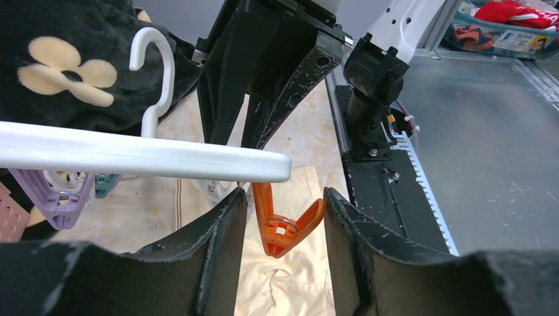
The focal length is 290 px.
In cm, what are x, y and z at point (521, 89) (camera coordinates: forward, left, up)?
(66.7, -56.3, 16.4)

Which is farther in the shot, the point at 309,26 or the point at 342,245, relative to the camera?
the point at 309,26

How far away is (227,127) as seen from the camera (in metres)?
0.189

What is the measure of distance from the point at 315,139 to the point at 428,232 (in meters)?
0.226

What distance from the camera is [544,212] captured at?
1.427ft

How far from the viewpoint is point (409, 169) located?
0.466m

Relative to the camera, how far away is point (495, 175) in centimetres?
47.7

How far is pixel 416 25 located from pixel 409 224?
27.6 cm

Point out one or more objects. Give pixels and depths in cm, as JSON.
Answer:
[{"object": "small orange plastic clip", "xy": [279, 227], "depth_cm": 15.1}, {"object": "small purple plastic clip", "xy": [56, 193], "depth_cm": 16.5}]

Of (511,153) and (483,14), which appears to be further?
(483,14)

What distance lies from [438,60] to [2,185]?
85.1 cm

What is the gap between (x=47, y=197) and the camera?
162 mm

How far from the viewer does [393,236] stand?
87 mm

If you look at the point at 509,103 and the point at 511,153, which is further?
the point at 509,103

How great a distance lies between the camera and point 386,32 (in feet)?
1.309

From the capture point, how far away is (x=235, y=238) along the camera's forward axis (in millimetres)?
114

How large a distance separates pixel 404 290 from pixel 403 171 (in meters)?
0.446

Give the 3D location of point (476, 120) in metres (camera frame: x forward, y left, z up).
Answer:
(0.572, -0.390, 0.077)
